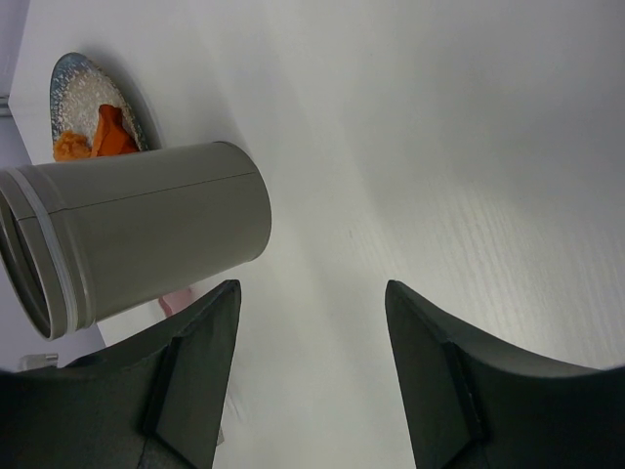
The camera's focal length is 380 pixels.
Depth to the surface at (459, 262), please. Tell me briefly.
That's 20.7 centimetres.

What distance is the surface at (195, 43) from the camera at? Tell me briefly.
Somewhere near 30.1 centimetres.

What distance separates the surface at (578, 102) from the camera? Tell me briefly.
15.4 centimetres, roughly.

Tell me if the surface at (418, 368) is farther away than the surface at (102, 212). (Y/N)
N

